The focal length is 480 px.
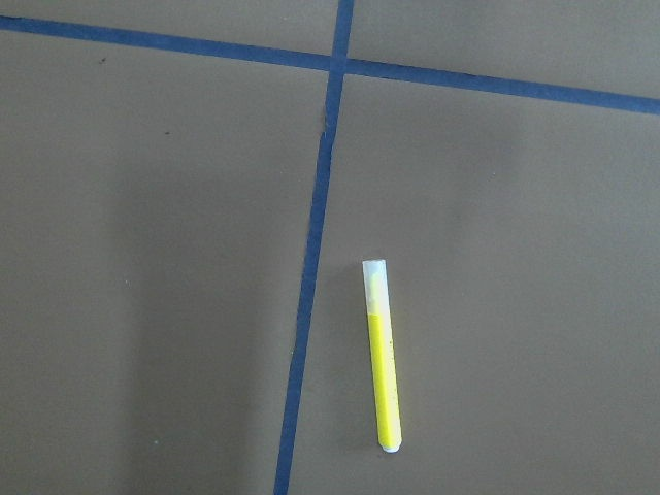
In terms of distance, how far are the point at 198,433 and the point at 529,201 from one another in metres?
0.283

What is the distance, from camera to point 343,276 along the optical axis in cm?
33.1

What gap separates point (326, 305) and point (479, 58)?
19.7cm

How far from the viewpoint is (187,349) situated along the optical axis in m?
0.336

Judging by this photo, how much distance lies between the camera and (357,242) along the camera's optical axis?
0.330m

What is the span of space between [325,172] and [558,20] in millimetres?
186

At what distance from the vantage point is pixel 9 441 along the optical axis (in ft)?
1.121

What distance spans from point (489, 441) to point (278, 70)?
297 mm

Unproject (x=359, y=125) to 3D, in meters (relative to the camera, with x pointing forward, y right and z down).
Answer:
(0.325, 0.019, -0.082)

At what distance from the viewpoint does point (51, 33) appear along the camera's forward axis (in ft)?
1.061

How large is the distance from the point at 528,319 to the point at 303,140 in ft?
0.651

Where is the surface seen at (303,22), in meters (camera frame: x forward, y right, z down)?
(0.321, -0.019, -0.151)

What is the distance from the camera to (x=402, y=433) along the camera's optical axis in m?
0.337

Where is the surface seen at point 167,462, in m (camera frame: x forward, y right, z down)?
(0.341, -0.117, 0.155)

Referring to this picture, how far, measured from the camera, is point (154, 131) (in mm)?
327

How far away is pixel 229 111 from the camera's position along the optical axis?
325 millimetres

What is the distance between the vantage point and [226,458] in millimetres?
340

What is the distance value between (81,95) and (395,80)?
0.703 ft
